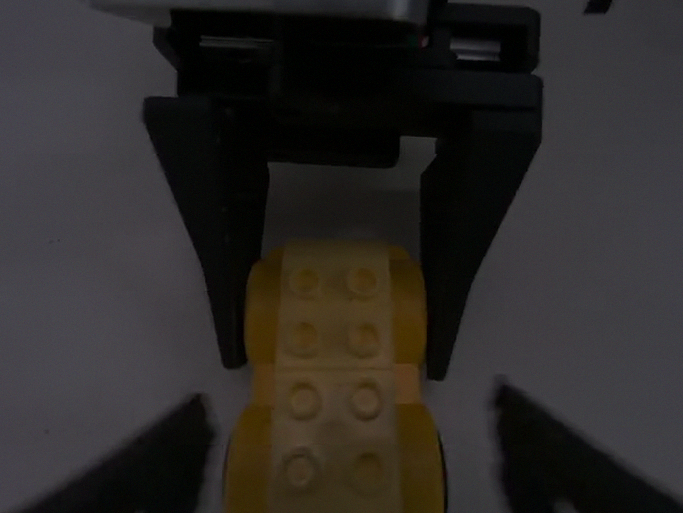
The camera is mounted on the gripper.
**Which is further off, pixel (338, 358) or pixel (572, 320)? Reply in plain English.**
Pixel (572, 320) is farther.

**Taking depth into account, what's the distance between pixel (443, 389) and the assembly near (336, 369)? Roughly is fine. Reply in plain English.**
I get 2 inches.

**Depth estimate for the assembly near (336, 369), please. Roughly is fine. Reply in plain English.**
Depth: 4 inches.

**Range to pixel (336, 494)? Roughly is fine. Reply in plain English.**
It's 4 inches away.

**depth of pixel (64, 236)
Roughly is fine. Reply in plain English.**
Estimated at 7 inches.

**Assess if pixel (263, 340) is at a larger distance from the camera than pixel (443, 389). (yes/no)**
No.

